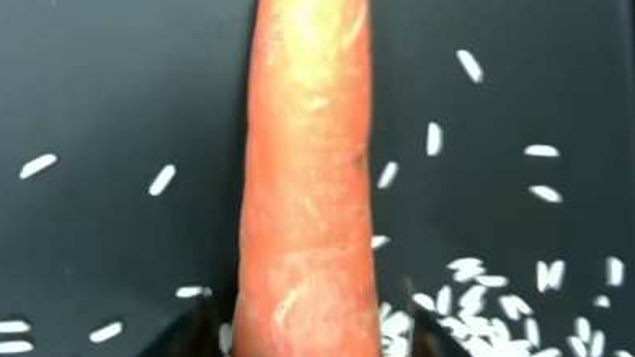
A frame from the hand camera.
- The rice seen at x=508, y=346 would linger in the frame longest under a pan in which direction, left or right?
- Right.
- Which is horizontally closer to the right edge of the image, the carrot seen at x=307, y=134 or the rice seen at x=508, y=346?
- The rice.
